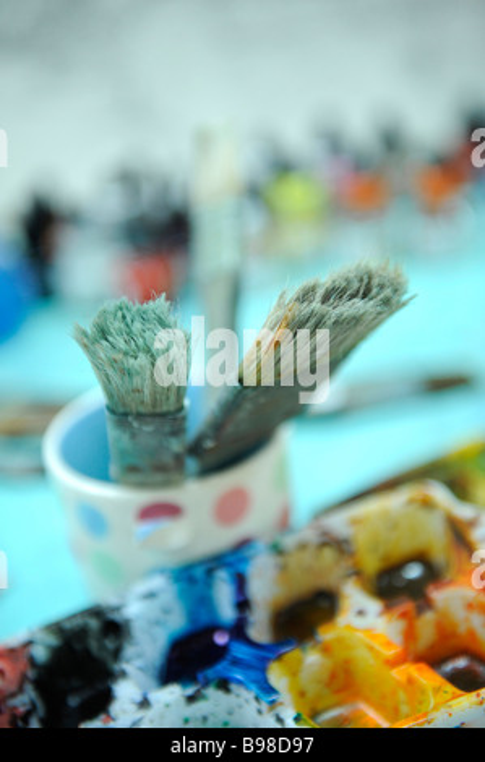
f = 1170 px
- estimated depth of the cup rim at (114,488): 0.39 meters.
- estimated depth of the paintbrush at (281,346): 0.33 meters.
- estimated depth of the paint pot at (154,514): 0.39 meters.
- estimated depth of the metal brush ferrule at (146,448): 0.37 meters.
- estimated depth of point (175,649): 0.37 meters.
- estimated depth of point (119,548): 0.40 meters.
